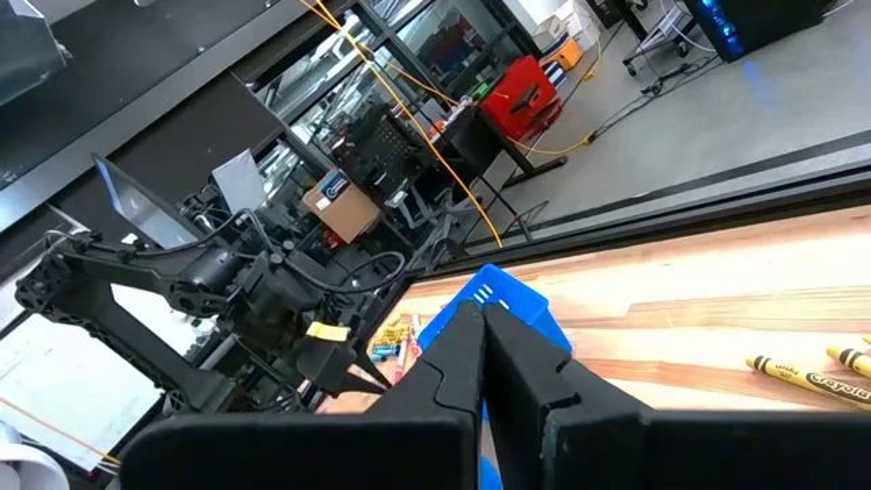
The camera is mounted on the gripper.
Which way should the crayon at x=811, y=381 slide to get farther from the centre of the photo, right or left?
right
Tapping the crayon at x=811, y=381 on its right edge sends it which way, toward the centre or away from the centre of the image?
toward the centre
